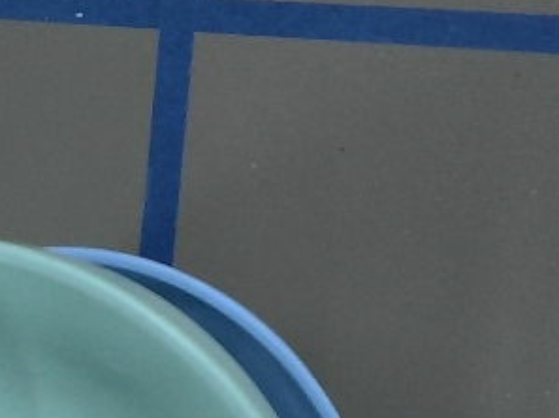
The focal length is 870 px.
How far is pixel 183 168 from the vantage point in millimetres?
241

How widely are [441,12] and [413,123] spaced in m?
0.031

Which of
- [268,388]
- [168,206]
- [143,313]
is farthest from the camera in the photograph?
[168,206]

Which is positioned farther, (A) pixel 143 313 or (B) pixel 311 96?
(B) pixel 311 96

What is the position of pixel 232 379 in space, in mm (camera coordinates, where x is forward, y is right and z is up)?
(176, -9, -34)

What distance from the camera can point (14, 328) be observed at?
0.188 m

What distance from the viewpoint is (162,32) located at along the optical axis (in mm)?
240

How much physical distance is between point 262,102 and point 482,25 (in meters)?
0.062

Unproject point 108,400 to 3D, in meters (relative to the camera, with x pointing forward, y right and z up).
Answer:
(0.194, -0.038, -0.042)

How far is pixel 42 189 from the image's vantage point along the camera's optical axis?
0.811 feet

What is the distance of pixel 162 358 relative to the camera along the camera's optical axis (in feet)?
0.589

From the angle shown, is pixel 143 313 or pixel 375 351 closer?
pixel 143 313

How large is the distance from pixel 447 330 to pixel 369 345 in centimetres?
2.1

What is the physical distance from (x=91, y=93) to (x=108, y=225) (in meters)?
0.038

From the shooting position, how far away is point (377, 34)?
0.233 metres

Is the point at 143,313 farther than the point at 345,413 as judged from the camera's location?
No

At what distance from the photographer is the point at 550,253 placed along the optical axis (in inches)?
9.05

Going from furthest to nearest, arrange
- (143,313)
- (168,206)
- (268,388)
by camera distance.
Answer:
1. (168,206)
2. (268,388)
3. (143,313)

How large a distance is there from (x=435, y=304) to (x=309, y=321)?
0.111ft

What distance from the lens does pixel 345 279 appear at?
237 mm

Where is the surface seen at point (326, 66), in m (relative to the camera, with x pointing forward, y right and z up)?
(0.235, 0.013, 0.039)

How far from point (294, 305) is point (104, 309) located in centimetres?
7.4

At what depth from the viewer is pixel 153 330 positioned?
0.578ft
